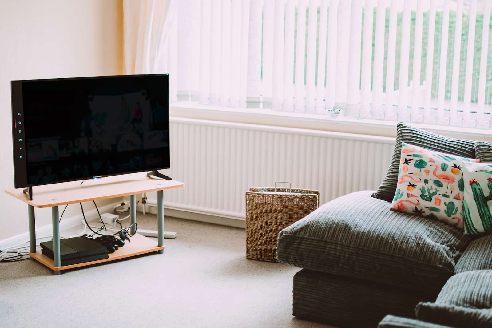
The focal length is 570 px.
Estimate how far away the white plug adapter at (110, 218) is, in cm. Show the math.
Endpoints: (100, 215), (117, 219)
Physical size ≈ 12.6 cm
Apparent size = √((117 - 100)² + (219 - 215)²) = 17 px
Distance = focal length × physical size / apparent size = 570 × 12.6 / 17 = 422.5 cm
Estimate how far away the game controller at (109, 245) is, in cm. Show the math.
Endpoints: (97, 236), (113, 252)
Physical size ≈ 13.4 cm
Apparent size = √((113 - 97)² + (252 - 236)²) = 23 px
Distance = focal length × physical size / apparent size = 570 × 13.4 / 23 = 332.1 cm
